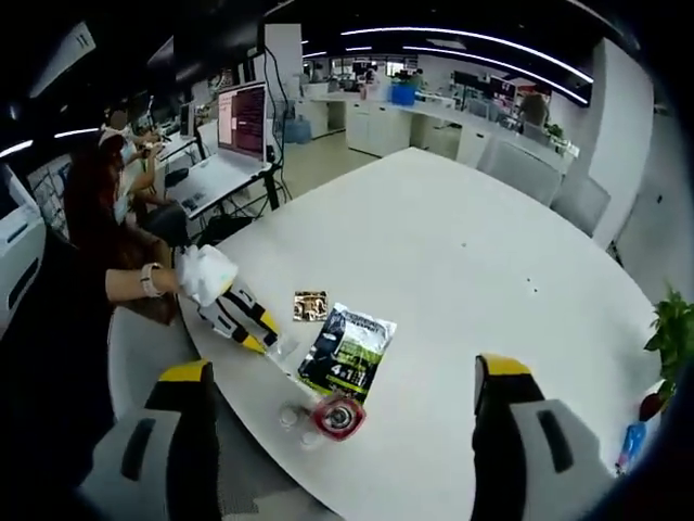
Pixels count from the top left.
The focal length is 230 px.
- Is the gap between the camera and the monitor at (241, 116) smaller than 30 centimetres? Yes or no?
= no
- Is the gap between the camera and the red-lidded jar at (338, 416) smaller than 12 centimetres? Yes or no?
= no
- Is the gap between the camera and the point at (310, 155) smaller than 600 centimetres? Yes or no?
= yes
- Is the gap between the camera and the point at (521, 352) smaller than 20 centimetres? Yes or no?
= no
